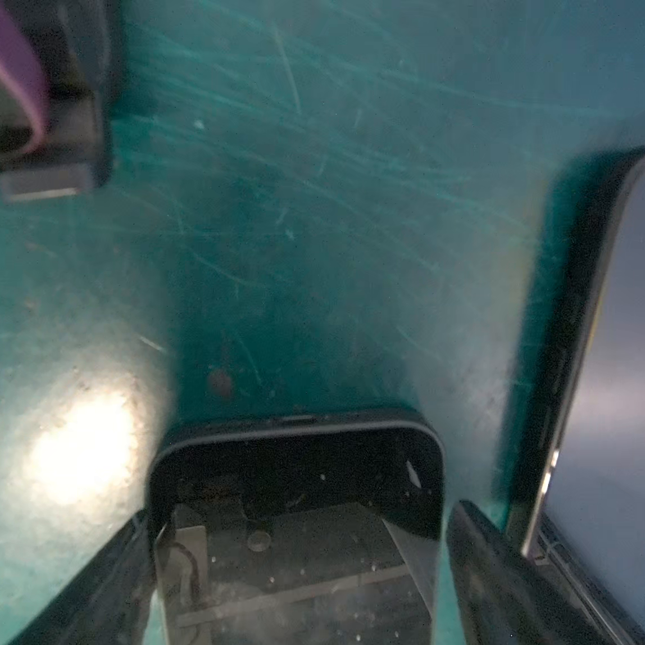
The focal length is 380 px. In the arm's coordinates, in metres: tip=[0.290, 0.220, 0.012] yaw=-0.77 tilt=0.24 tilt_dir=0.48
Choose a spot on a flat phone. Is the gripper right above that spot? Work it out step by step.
Flat phone: at (296, 561)
Going straight down, the gripper lands at: (291, 525)
Gap right in the image ≈ 0.000 m
Gap up in the image ≈ -0.001 m
Image right, in the arm's axes = (cos(yaw), sin(yaw)) = (cos(-0.77), sin(-0.77)) = (0.718, -0.696)
Image up, in the arm's axes = (-sin(yaw), cos(yaw)) = (0.696, 0.718)
Move = gap right * image right + gap up * image up = 0.000 * (0.718, -0.696) + (-0.001) * (0.696, 0.718) = (-0.001, -0.001) m
New position = tip + move = (0.290, 0.220) + (-0.001, -0.001) = (0.289, 0.219) m
Length of the move = sqrt((-0.001)^2 + (-0.001)^2) = 0.001 m
Lined up (within 0.02 m)? 0.001 < 0.02, so yes
